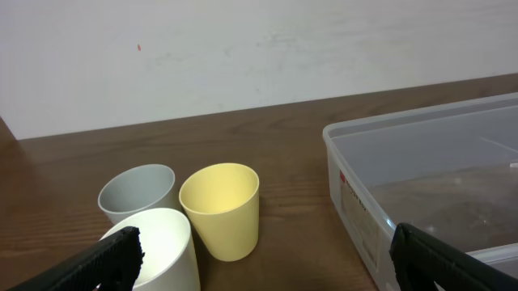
For the next grasp on the container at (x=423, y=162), shift left or shift right?
right
